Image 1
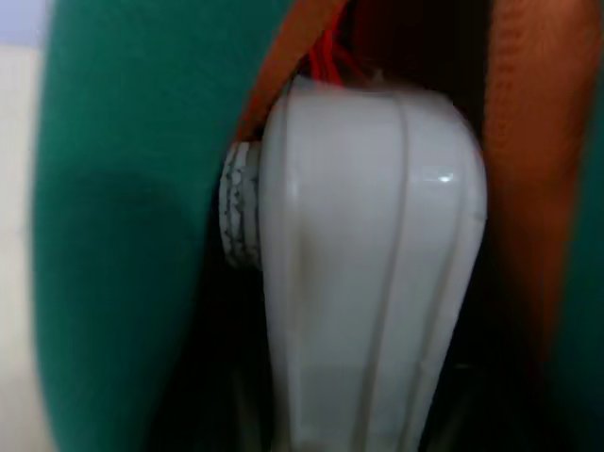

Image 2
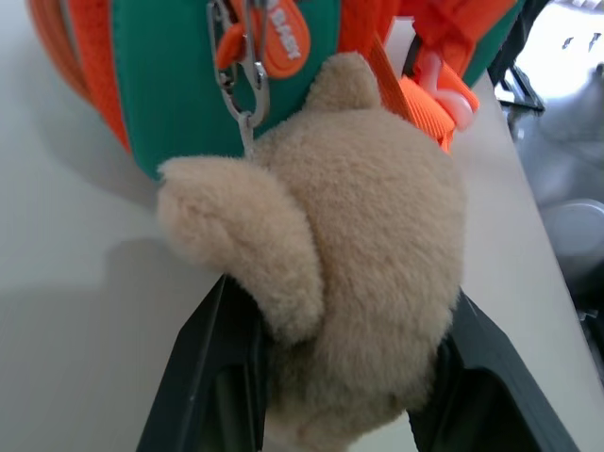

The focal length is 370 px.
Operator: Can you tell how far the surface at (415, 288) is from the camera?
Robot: 6.1 cm
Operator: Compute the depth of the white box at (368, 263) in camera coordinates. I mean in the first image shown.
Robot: 5.4 cm
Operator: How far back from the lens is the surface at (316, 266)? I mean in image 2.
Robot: 6.4 cm
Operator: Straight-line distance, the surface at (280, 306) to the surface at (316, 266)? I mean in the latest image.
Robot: 0.9 cm
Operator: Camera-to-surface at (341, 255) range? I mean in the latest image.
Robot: 6.3 cm
